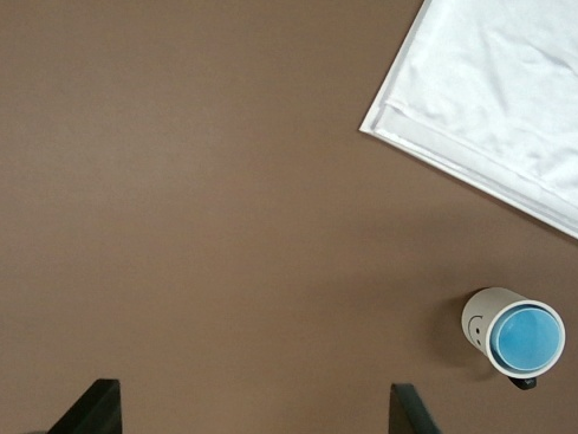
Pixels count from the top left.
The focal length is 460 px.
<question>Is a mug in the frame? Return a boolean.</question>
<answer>True</answer>
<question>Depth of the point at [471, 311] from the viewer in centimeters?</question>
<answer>Estimated at 59.1 cm.</answer>
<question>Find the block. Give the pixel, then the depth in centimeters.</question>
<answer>I don't see the block anywhere in the frame.</answer>
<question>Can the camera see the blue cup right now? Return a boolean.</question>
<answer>True</answer>
